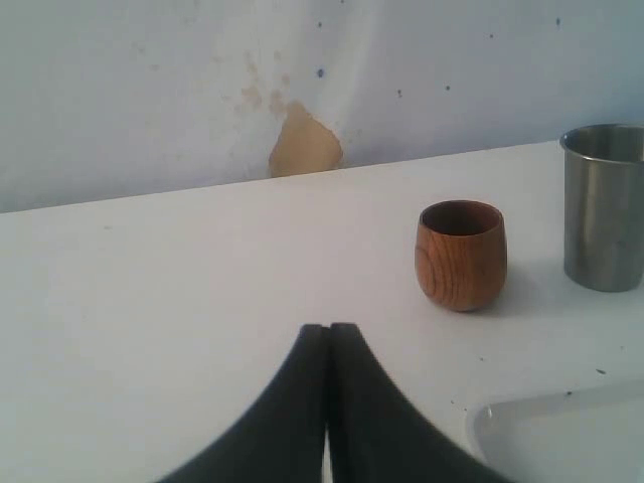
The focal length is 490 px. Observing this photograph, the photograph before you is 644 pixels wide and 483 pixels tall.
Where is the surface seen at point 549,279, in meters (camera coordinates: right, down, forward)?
(0.204, 0.053, 0.444)

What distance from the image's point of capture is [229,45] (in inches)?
26.75

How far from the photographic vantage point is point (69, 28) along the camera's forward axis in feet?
2.149

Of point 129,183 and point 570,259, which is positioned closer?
point 570,259

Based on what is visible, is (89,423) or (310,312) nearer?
(89,423)

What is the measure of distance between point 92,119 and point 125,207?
13.7cm

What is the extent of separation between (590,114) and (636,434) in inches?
23.02

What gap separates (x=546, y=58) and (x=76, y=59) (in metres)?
0.653

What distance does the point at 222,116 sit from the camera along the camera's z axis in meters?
0.722

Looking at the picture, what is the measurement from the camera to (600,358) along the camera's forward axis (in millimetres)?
357

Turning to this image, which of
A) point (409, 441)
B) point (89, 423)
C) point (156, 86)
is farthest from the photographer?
point (156, 86)

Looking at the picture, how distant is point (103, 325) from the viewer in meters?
0.459

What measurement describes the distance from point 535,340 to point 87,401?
13.46 inches

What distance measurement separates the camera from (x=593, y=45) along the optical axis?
71.0 cm

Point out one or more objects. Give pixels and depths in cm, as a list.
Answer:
- white tray (564, 438): 30.0 cm
- steel tumbler (606, 206): 37.5 cm
- brown wooden cup (462, 255): 37.9 cm

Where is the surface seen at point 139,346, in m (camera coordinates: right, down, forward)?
(-0.155, 0.109, 0.427)

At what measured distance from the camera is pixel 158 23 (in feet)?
2.167

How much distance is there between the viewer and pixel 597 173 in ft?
1.197
